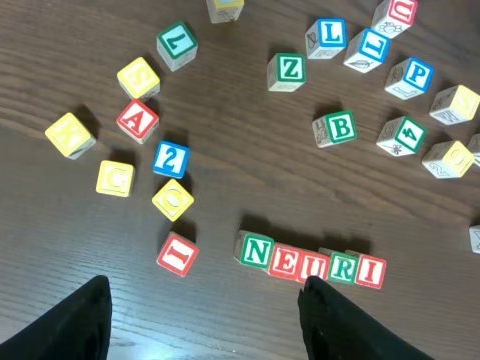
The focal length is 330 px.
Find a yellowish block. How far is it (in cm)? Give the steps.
Location: (139, 81)
Endpoints: (127, 65), (150, 96)
Size in pixels = sqrt((150 - 127)^2 + (96 - 65)^2) = 39 px
Actual size ≈ 3.5 cm
Depth = focal length * actual size / size in pixels = 330 * 3.5 / 39 = 29.6 cm
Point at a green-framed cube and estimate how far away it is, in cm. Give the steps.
Location: (177, 45)
Endpoints: (165, 29), (188, 62)
Size in pixels = sqrt((188 - 165)^2 + (62 - 29)^2) = 40 px
Actual size ≈ 3.8 cm
Depth = focal length * actual size / size in pixels = 330 * 3.8 / 40 = 31.4 cm
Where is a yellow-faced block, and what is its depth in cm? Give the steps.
Location: (173, 200)
Endpoints: (161, 189), (184, 211)
Size in pixels = sqrt((184 - 161)^2 + (211 - 189)^2) = 32 px
Actual size ≈ 3.0 cm
Depth = focal length * actual size / size in pixels = 330 * 3.0 / 32 = 30.9 cm
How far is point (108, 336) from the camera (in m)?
0.09
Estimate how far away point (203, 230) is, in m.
0.34
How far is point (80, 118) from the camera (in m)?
0.33
